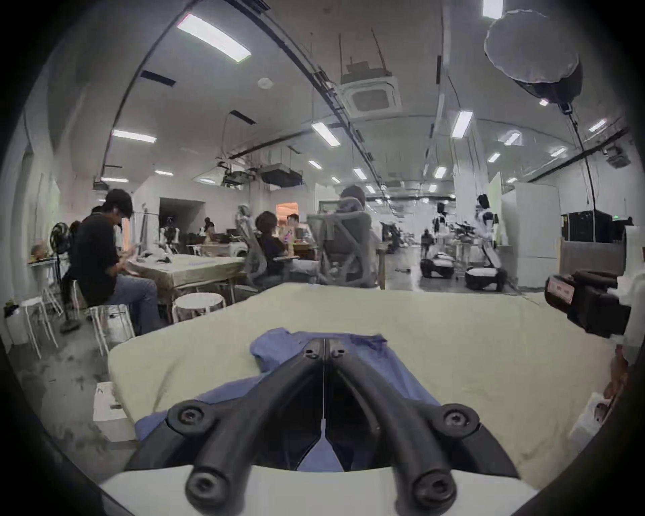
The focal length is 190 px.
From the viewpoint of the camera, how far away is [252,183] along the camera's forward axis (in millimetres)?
7274

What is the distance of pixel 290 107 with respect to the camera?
14.371 ft

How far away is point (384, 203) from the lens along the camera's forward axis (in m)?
7.61

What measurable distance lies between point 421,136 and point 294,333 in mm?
7577

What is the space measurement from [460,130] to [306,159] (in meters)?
5.88

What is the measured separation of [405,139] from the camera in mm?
5760

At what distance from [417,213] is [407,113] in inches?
149.30

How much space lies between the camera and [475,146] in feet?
13.21

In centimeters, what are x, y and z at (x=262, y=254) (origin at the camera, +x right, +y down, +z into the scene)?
(-57.5, -3.8, 175.3)

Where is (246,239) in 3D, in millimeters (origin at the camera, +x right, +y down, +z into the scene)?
(-740, -186, 1750)

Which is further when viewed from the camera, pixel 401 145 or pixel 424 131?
pixel 401 145

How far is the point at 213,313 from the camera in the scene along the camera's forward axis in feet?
2.48

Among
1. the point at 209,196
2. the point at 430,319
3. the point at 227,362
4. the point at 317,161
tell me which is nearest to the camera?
the point at 227,362

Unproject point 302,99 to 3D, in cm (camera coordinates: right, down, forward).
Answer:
(-57.6, -434.5, 403.0)

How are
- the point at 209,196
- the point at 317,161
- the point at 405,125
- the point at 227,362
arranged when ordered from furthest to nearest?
the point at 317,161, the point at 209,196, the point at 405,125, the point at 227,362

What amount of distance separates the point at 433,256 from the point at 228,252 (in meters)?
3.80

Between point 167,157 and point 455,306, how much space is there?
8.21 m

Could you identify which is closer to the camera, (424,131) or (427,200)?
(424,131)

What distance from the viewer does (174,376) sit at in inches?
12.19

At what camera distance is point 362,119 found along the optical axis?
5.24 meters

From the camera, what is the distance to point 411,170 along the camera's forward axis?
7120 millimetres

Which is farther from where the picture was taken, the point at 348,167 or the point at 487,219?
the point at 348,167

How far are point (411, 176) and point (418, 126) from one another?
8.279 feet
